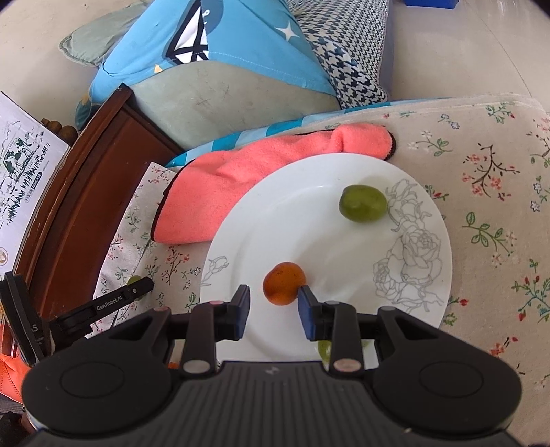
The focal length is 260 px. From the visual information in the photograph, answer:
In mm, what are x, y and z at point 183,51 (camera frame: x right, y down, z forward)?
(-110, -224, 246)

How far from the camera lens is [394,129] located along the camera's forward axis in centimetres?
21.3

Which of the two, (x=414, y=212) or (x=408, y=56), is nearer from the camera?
(x=414, y=212)

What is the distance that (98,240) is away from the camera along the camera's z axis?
0.348 meters

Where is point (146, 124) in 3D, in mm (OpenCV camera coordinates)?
(-230, -196, 403)

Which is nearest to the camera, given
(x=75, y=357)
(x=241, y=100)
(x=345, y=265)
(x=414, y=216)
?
(x=75, y=357)

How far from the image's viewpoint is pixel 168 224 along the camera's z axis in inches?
11.63

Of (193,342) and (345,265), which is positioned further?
(345,265)

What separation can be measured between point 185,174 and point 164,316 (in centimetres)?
26.0

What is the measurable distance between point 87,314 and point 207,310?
0.554 ft

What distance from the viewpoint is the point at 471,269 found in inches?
5.17

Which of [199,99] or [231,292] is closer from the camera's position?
[231,292]

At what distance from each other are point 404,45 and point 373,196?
3.597ft

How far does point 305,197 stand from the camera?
223mm

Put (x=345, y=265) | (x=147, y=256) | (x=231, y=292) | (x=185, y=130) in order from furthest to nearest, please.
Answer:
(x=185, y=130), (x=147, y=256), (x=231, y=292), (x=345, y=265)

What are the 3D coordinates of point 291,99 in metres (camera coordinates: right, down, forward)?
(0.025, -0.165, 0.290)

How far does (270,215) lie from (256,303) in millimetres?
80

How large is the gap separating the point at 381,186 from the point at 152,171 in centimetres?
37.0

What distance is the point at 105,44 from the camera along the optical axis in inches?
17.02

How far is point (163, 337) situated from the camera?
7.4 centimetres

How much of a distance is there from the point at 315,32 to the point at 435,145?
230 millimetres

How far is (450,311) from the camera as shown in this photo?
0.423 feet

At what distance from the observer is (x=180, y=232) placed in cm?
28.9
